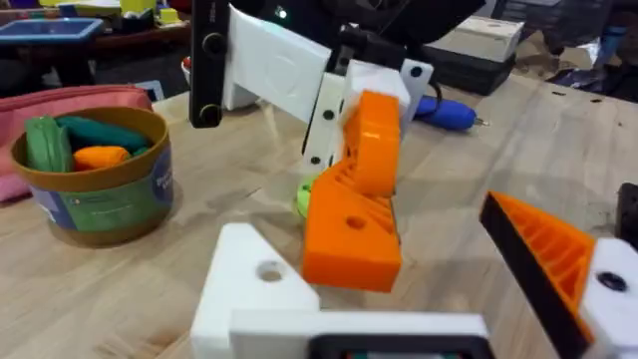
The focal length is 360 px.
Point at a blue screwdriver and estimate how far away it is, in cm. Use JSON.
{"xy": [453, 118], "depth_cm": 59.8}
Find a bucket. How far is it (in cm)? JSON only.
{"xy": [107, 204], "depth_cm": 33.9}
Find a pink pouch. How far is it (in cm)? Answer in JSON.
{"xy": [52, 103], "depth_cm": 44.7}
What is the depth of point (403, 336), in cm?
10.1
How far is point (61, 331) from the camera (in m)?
0.300
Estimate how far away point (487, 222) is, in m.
0.184
